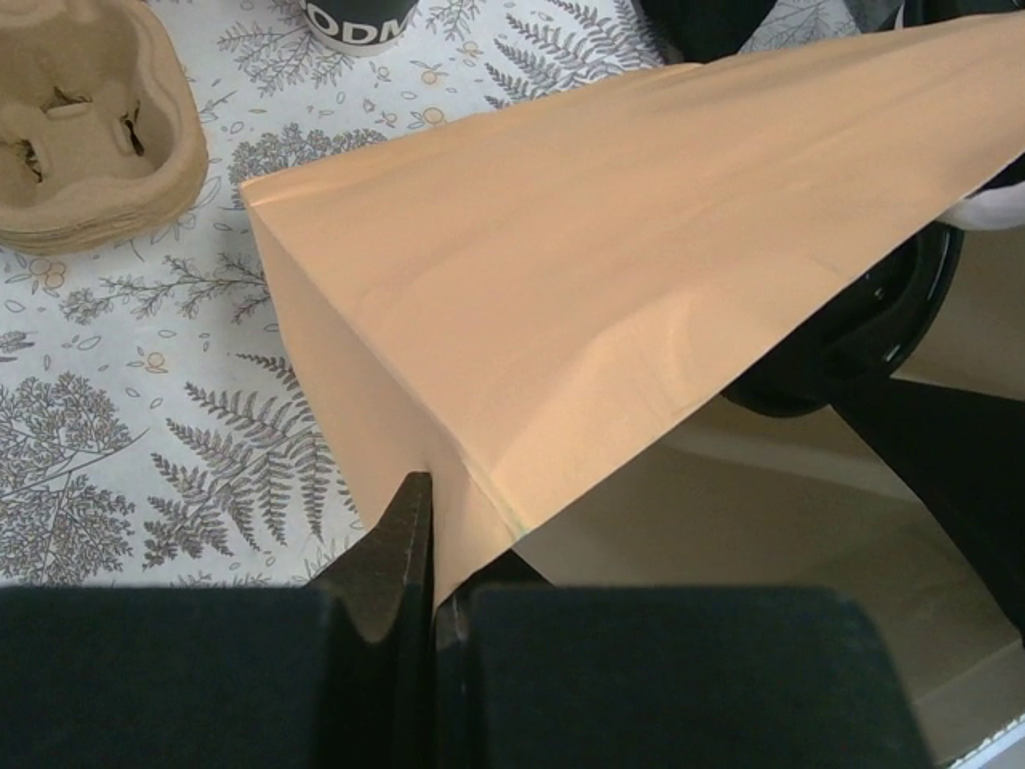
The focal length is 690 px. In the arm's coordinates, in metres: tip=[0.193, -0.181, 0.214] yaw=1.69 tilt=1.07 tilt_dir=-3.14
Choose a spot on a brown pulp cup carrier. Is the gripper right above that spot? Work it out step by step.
Brown pulp cup carrier: at (45, 87)
Spot straight below the gripper: (353, 502)
Gap right in the picture ≈ -0.151 m
Gap up in the picture ≈ 0.185 m
Picture right, in the arm's axes = (cos(yaw), sin(yaw)) = (cos(1.69), sin(1.69)) = (-0.119, 0.993)
Picture up, in the arm's axes = (-sin(yaw), cos(yaw)) = (-0.993, -0.119)
Move = gap right * picture right + gap up * picture up = -0.151 * (-0.119, 0.993) + 0.185 * (-0.993, -0.119) = (-0.166, -0.172) m
Goal = tip + move = (0.193, -0.181) + (-0.166, -0.172) = (0.027, -0.353) m
Length of the move = sqrt((-0.166)^2 + (-0.172)^2) = 0.239 m
Lined up (within 0.02 m)? 0.239 >= 0.02, so no
